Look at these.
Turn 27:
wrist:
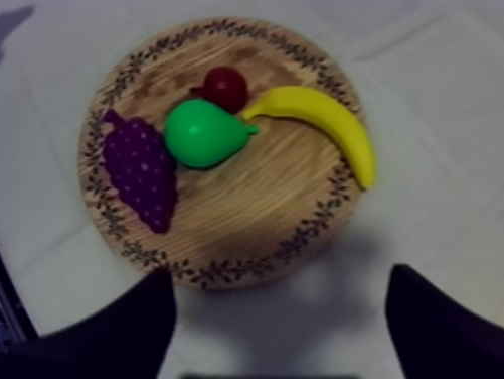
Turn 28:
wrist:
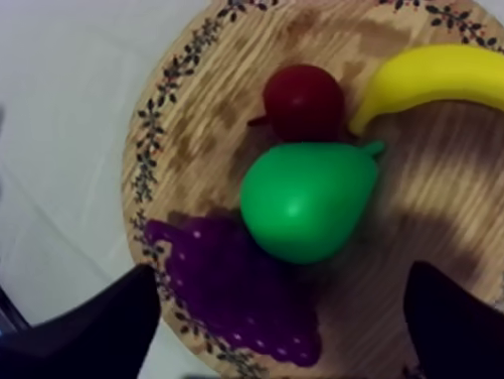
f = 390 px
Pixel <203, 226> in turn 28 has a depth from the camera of 227 millimetres.
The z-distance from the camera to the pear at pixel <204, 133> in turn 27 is 353 millimetres.
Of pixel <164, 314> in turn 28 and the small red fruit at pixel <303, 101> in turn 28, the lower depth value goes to the small red fruit at pixel <303, 101> in turn 28.
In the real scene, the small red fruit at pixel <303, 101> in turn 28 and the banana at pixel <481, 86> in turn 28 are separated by 102 millimetres, point to point.
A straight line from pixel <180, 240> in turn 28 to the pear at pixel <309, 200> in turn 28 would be 82 millimetres long.
